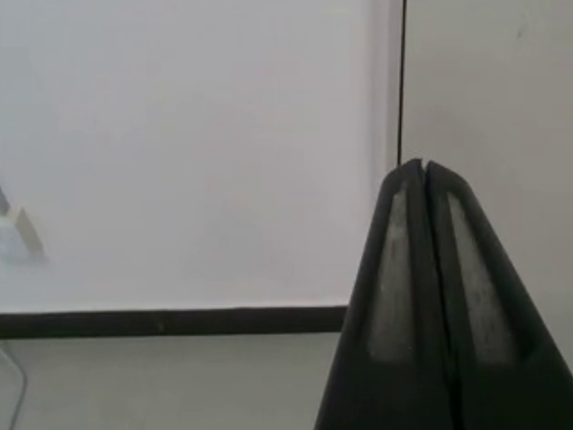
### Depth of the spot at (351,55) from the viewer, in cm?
About 76.6 cm from the camera.

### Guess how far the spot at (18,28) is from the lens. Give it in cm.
The spot at (18,28) sits about 78.9 cm away.

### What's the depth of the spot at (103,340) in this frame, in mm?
Estimated at 1178 mm.

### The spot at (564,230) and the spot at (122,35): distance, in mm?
Straight line: 583 mm.

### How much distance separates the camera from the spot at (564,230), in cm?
55.3 cm, roughly.

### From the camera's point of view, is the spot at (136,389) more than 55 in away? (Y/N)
N.

